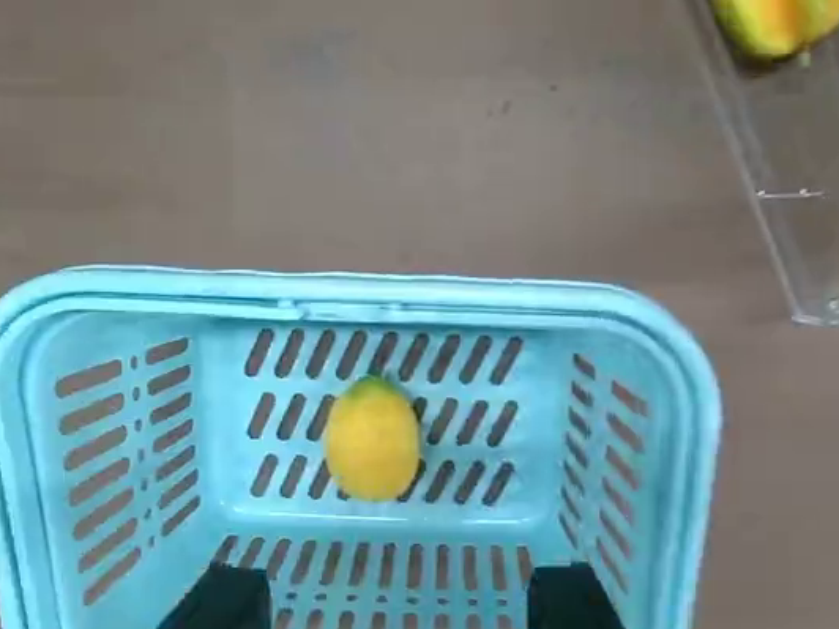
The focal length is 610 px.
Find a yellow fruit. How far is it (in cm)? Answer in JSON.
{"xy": [372, 442], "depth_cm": 39.1}
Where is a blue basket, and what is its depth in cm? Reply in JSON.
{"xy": [327, 289], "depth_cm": 24.5}
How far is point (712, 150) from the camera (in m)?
0.397
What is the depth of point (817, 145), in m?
0.395
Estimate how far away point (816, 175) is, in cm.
39.9
